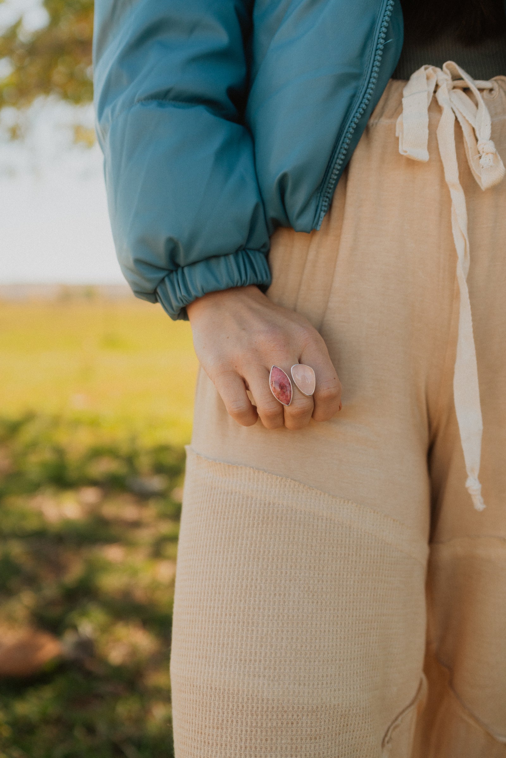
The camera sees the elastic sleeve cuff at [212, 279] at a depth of 58 cm.
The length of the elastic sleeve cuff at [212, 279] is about 8 cm.
